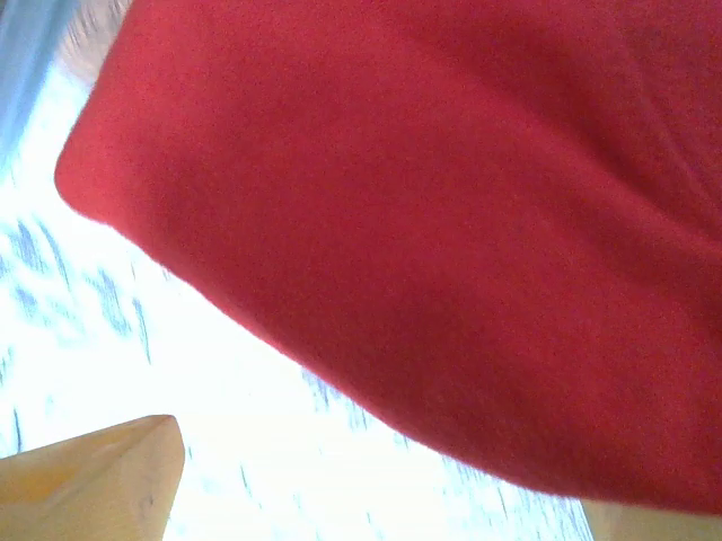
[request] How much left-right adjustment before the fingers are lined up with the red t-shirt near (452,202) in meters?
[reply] Best guess: 0.021 meters right.
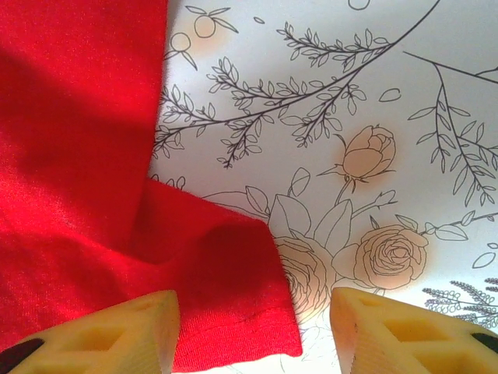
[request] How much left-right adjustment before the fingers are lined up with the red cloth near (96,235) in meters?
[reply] Best guess: 0.054 meters left.
